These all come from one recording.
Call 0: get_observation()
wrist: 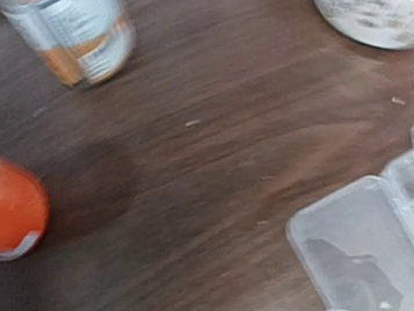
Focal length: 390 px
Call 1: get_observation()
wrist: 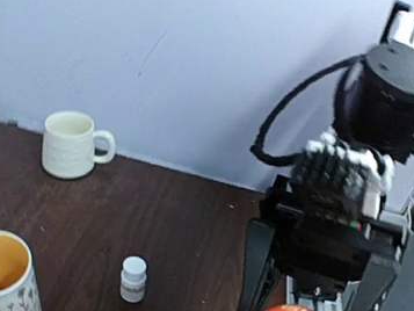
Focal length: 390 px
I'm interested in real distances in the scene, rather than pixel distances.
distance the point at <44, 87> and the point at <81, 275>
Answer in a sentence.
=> The real-world distance between the point at <44, 87> and the point at <81, 275> is approximately 47.4 centimeters.
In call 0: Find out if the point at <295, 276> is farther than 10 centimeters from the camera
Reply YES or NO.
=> YES
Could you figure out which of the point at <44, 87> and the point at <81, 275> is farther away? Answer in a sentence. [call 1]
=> Ranking the point at <44, 87> and the point at <81, 275> by depth, the farther comes out as the point at <44, 87>.
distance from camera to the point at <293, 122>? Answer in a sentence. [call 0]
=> Along the camera's viewing axis, the point at <293, 122> is 22.8 centimeters out.
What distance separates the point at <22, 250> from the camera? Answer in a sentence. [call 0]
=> The photo places the point at <22, 250> at a depth of 20.1 centimeters.
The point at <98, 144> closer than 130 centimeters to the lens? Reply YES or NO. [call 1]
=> YES
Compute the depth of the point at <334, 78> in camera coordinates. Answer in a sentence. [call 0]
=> The point at <334, 78> has a depth from the camera of 23.4 centimeters.
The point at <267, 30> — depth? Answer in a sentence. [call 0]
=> The distance from the camera to the point at <267, 30> is 24.7 centimeters.
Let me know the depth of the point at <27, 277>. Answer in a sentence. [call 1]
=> The camera is separated from the point at <27, 277> by 35.2 centimeters.
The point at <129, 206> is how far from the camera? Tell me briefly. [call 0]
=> The point at <129, 206> is at a depth of 22.0 centimeters.
